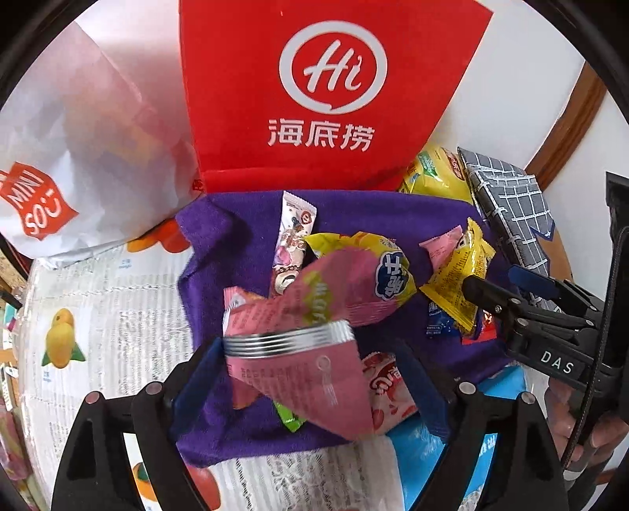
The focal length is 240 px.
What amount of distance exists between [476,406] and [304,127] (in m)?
0.216

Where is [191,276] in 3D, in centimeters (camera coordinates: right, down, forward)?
(-8.8, 0.3, 16.5)

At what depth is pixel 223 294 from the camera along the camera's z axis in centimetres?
17.2

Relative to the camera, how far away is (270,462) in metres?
0.141

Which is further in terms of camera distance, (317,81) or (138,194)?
(138,194)

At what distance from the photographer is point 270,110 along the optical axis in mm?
159

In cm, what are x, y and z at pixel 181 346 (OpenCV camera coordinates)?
(-10.5, 6.0, 17.2)

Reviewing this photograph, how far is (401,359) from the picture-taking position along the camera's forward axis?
0.096m

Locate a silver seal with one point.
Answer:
[289, 340]

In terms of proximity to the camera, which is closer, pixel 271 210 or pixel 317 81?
pixel 317 81

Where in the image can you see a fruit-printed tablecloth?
(98, 314)

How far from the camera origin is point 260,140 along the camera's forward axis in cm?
18.4

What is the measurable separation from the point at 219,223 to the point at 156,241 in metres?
0.087

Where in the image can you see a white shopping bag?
[59, 157]

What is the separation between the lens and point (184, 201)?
0.743 feet

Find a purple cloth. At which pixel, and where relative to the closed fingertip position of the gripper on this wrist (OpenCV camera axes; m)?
(220, 244), offset (-0.071, -0.058, 0.052)

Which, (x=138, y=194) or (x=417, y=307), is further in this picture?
(x=417, y=307)

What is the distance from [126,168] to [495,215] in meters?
0.414

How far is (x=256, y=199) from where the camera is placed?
210 mm

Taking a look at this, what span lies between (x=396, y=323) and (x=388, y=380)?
0.239 ft

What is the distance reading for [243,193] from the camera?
209 mm
